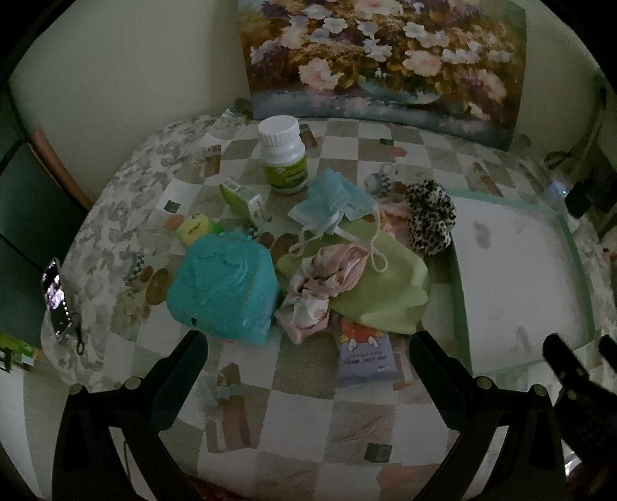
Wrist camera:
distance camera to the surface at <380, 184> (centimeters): 31.6
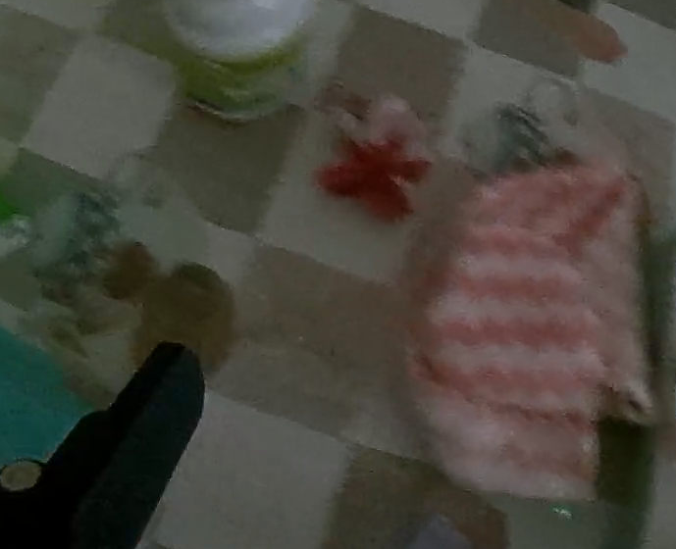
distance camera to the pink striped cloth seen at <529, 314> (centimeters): 22.1
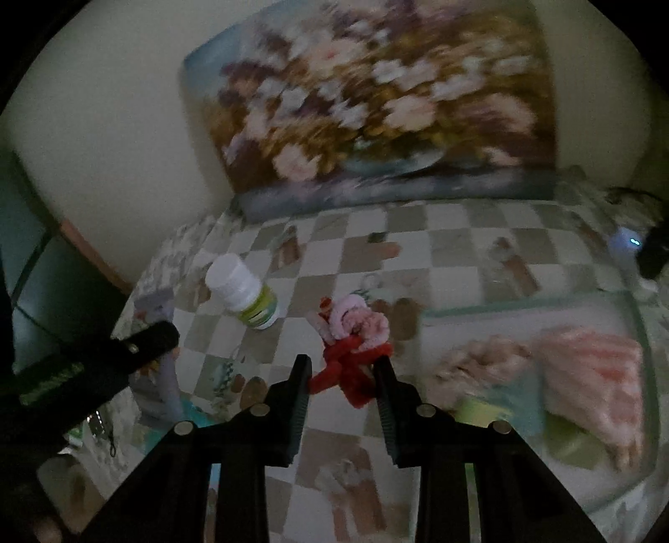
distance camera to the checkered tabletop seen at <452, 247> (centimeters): 31.1
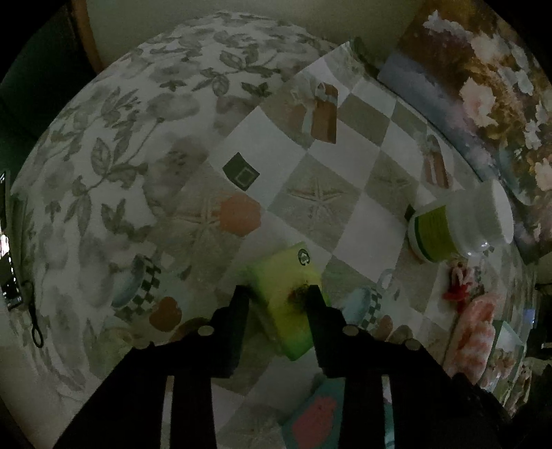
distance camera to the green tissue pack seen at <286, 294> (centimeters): 12.4
